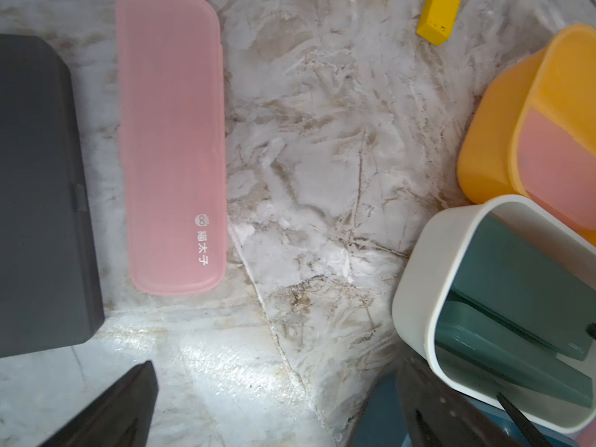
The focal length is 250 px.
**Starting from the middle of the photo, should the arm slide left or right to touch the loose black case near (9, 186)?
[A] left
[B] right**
A

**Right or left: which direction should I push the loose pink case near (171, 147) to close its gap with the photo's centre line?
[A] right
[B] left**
A

